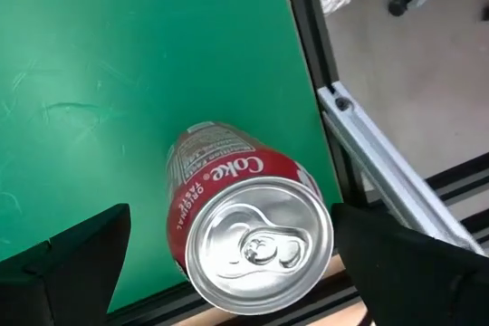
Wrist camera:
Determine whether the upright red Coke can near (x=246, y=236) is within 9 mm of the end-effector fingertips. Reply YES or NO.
NO.
